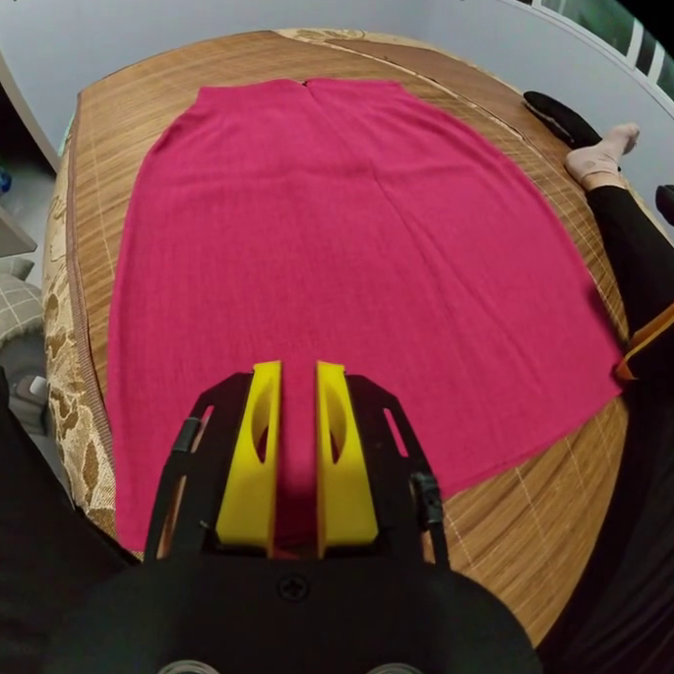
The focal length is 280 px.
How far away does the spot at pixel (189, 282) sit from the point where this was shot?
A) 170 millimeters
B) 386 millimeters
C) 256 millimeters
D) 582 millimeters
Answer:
C) 256 millimeters
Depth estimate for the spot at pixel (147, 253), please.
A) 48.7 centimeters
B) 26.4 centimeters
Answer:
B) 26.4 centimeters
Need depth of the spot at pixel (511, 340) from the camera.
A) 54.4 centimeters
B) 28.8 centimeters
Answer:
B) 28.8 centimeters
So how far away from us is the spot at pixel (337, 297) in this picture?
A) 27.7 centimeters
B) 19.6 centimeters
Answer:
A) 27.7 centimeters
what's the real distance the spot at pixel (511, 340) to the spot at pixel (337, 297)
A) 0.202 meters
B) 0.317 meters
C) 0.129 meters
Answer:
A) 0.202 meters
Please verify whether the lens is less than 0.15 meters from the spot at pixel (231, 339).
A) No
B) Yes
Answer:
A) No
